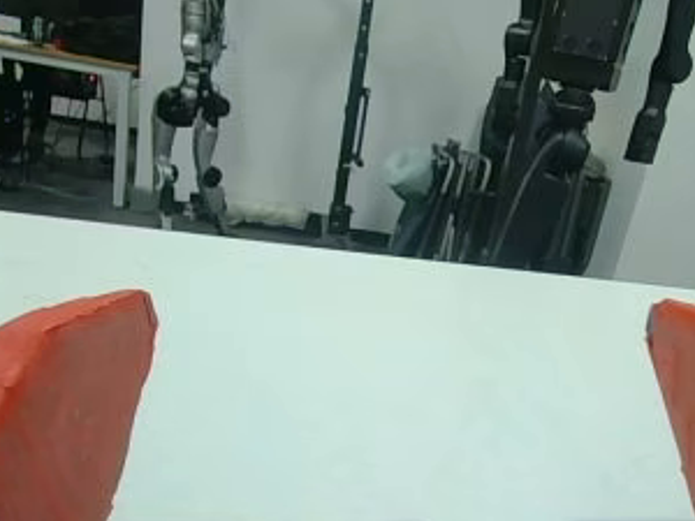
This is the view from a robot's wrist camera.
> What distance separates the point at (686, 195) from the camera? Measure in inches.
98.2in
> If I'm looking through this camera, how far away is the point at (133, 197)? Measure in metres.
3.344m
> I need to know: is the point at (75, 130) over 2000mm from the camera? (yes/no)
yes
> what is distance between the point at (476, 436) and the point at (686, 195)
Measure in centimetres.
246.2cm
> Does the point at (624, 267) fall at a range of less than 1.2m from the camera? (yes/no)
no
